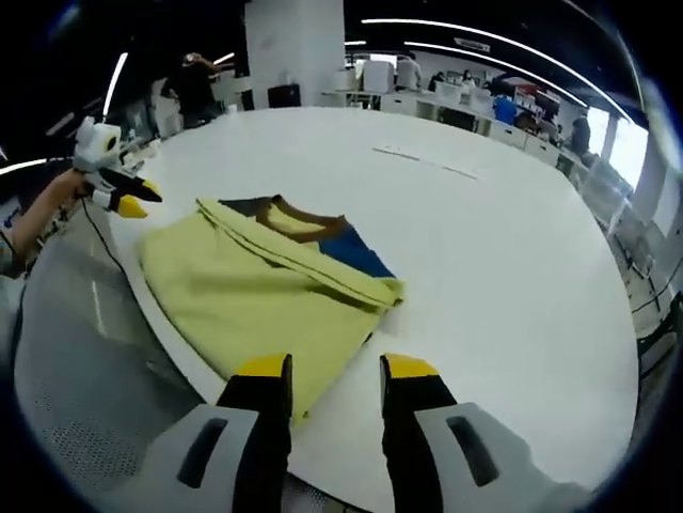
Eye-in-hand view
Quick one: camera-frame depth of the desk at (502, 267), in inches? 9.3 in, roughly.
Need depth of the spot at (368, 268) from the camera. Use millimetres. 240 mm from the camera.
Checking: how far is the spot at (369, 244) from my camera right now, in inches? The depth is 10.8 in.
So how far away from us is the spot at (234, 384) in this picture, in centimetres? I'd estimate 7.4 cm.
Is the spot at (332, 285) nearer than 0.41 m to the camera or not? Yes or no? yes
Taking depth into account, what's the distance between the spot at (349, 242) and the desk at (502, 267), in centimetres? approx 20.3 cm
